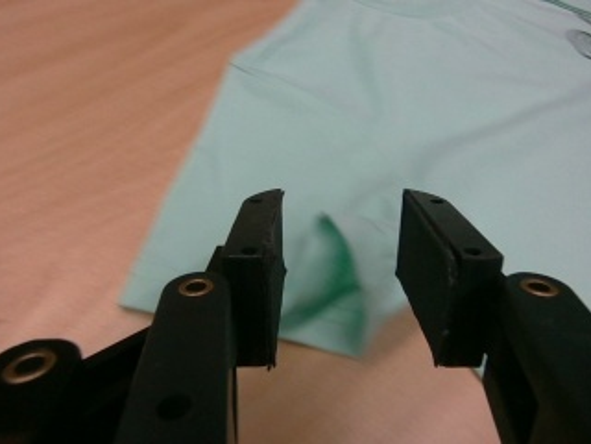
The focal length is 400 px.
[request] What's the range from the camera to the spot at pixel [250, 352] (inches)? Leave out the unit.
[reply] 3.3
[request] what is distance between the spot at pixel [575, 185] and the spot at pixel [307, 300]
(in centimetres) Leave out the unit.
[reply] 14.8
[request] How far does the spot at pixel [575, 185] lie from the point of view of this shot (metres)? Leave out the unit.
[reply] 0.192
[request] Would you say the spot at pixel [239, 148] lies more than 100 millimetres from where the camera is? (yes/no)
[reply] yes
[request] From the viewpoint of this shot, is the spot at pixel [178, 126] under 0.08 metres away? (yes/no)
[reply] no
